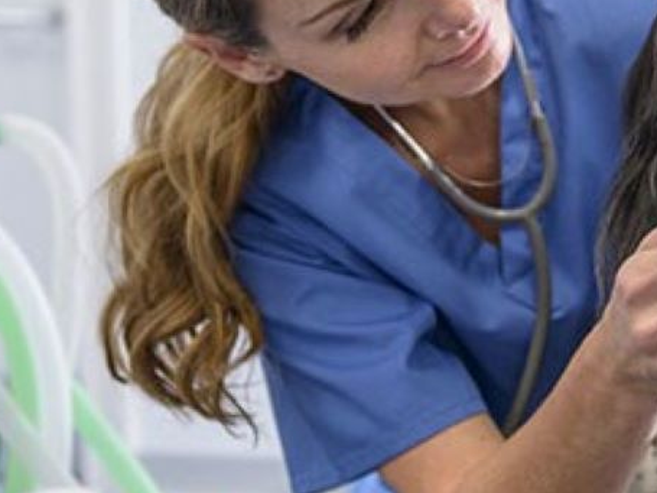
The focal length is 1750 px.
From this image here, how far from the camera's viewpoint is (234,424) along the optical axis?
1.53 m

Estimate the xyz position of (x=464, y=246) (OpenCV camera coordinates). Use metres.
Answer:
(0.11, 0.00, 1.48)

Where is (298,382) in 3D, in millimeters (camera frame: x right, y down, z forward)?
(-25, 116, 1510)

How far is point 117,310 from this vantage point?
1.51 meters

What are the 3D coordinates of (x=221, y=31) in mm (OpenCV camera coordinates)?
(-82, -165, 1352)

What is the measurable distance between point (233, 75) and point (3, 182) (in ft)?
7.61

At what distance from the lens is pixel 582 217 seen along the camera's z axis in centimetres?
146

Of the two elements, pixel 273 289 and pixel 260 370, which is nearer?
pixel 273 289

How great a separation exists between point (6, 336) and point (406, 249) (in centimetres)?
73

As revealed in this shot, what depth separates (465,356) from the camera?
1.52m

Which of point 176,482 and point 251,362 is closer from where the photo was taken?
point 251,362

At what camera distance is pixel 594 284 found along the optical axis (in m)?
1.47

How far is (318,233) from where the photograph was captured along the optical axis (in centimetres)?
149

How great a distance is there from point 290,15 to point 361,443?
37cm

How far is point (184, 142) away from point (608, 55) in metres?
0.37

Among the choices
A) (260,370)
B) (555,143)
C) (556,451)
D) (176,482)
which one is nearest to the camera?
(556,451)

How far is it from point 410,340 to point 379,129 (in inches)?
7.3

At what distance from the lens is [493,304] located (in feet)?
4.80

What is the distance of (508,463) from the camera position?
50.4 inches

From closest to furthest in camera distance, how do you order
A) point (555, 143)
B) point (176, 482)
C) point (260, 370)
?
point (555, 143) → point (260, 370) → point (176, 482)

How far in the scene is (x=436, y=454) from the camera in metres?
1.41

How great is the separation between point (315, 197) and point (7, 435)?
0.59 metres

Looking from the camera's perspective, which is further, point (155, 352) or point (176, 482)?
point (176, 482)
